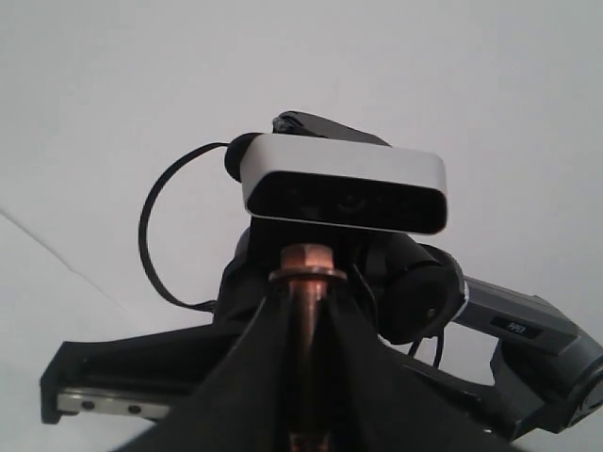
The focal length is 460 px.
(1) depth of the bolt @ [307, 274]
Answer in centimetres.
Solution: 11.1 cm
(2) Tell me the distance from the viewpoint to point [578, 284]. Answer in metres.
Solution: 0.684 m
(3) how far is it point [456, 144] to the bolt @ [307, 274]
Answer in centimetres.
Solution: 60.1 cm
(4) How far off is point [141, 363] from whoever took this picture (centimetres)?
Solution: 17.6 cm
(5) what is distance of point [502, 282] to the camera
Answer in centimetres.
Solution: 71.2 cm
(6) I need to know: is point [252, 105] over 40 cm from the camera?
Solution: yes
